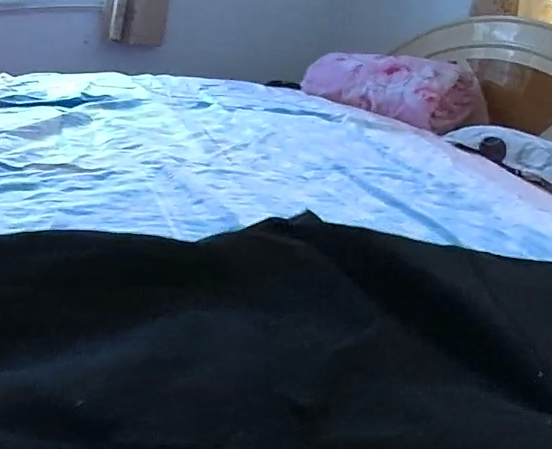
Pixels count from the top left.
[request] The point at (x=402, y=120) or the point at (x=433, y=403): which one is farther away from the camera? Answer in a sentence.
[reply] Of the point at (x=402, y=120) and the point at (x=433, y=403), the one farther from the camera is the point at (x=402, y=120).
[request] How much distance separates the camera from the point at (x=106, y=165), in meters? Answer in a sentence.
[reply] The depth of the point at (x=106, y=165) is 0.436 m.
[request] The point at (x=128, y=410) is how far from the camera, in meters? Answer in a sentence.
[reply] The camera is separated from the point at (x=128, y=410) by 0.137 m.
[request] Guess how far the point at (x=366, y=169) is from the lens. Give it in meters. Answer in a sentence.
[reply] Measured from the camera, the point at (x=366, y=169) is 0.612 m away.
[request] The point at (x=546, y=325) — depth, in meters? Answer in a sentence.
[reply] The camera depth at the point at (x=546, y=325) is 0.285 m.
[request] distance camera the point at (x=315, y=90)
Give it in meters. Answer in a sentence.
[reply] The point at (x=315, y=90) has a depth from the camera of 1.558 m.
